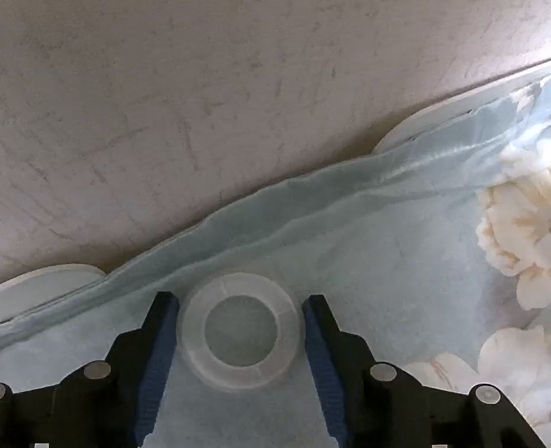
floral cloth position in the image: 419,288
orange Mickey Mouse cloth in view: false
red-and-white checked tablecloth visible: false
